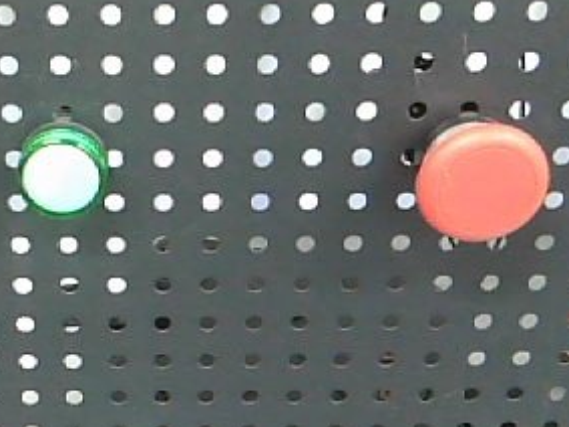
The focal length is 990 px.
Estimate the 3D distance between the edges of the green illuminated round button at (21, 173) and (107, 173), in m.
0.026
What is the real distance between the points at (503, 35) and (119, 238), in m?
0.136
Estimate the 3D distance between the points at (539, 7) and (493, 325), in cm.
11.3
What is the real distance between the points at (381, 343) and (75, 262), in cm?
11.0
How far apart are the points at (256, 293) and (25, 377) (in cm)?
8.8
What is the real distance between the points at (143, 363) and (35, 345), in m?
0.039
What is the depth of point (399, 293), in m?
0.338
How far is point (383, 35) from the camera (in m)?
0.297
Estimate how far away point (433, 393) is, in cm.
35.8
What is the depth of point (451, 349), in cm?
34.9
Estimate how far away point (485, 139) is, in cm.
28.9
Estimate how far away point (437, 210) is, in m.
0.297
